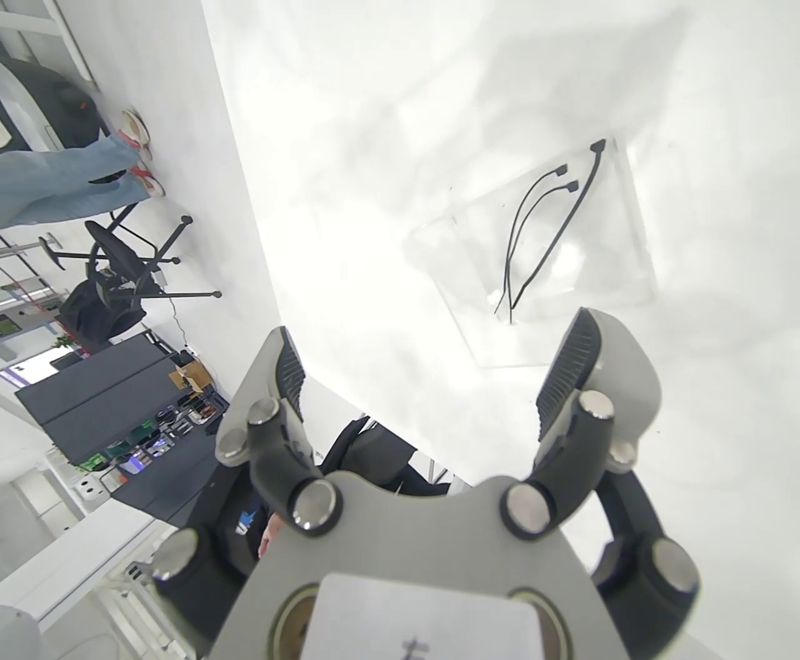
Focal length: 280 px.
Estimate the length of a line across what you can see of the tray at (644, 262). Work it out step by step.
Real span ≈ 12.5 cm
Edges: (448, 310), (641, 218)
Span in the image = √((641 - 448)² + (310 - 218)²) = 214 px
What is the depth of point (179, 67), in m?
1.201
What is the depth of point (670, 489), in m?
0.195
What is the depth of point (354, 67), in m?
0.159
